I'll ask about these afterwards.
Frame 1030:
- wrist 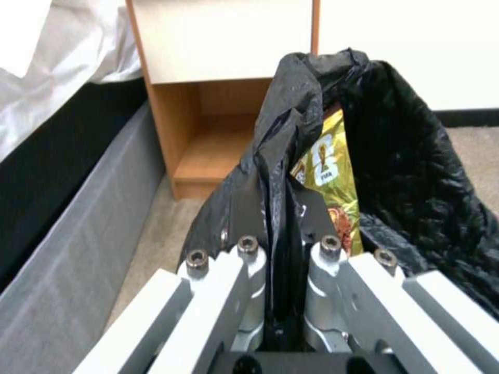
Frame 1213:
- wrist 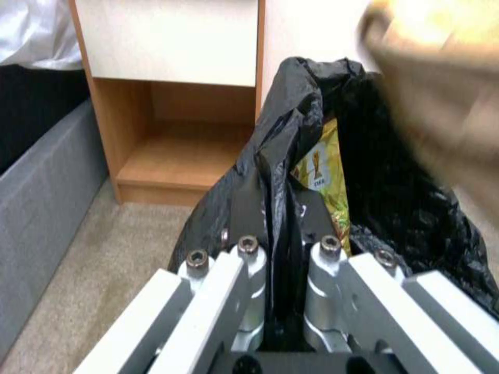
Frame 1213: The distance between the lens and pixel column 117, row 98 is 66.4 centimetres.
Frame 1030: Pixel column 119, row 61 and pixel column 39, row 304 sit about 41.6 centimetres from each other.
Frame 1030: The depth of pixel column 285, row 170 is 12.2 centimetres.
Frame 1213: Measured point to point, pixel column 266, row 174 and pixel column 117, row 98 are 66.9 centimetres apart.
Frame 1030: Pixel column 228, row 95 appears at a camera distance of 90.8 centimetres.
